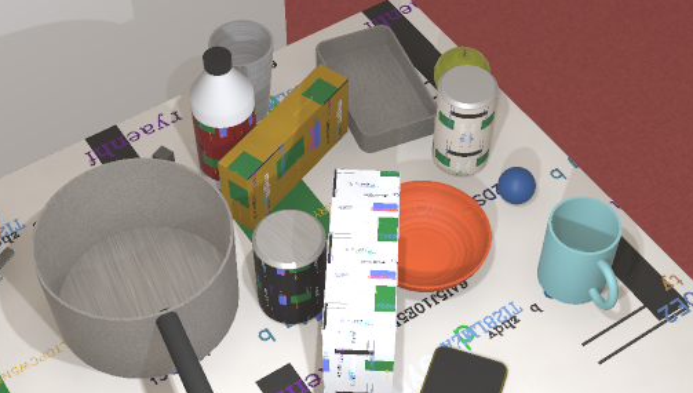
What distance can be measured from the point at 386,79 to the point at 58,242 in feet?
1.495

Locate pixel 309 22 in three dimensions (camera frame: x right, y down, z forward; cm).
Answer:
(-8.2, -38.3, 265.2)

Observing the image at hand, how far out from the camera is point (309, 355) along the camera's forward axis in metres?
1.236

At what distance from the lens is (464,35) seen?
2.629 metres

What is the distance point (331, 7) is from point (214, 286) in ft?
5.267

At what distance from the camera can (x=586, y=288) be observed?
4.109ft

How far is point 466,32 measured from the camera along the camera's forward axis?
2634 millimetres

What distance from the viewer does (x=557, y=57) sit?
8.490ft

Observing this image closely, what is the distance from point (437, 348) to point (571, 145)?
128.0cm

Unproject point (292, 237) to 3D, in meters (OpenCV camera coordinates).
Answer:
(-0.054, 0.041, 1.193)

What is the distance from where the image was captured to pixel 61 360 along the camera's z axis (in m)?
1.232

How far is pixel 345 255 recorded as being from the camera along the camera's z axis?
103.9 centimetres

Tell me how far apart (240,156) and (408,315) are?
0.246 metres

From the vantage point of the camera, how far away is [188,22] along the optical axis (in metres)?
1.877

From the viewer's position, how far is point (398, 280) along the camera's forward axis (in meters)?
1.280

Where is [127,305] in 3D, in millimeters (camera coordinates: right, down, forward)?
(-232, 115, 1269)

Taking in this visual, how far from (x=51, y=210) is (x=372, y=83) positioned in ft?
1.450
